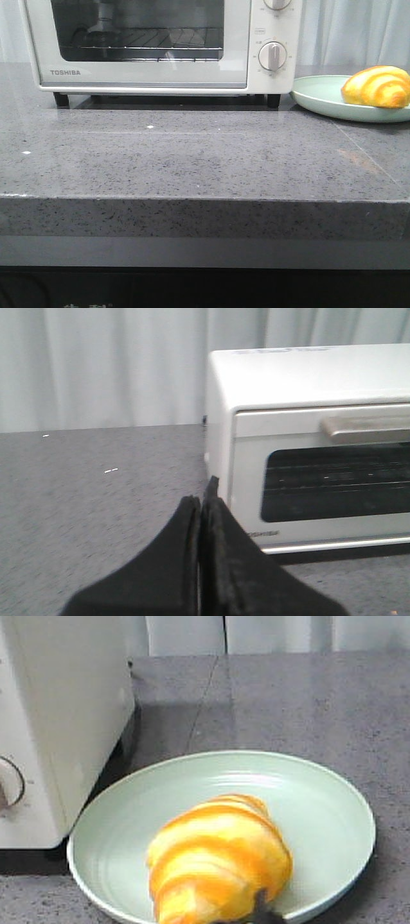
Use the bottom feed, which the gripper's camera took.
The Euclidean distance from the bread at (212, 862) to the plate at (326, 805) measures 6 in.
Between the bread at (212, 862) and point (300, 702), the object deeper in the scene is point (300, 702).
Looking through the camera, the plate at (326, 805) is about 18 in away.
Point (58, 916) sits 16 in from the camera.
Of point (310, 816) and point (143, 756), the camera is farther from point (143, 756).
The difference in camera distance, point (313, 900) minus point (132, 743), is -9 in.
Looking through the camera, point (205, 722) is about 24 in away.
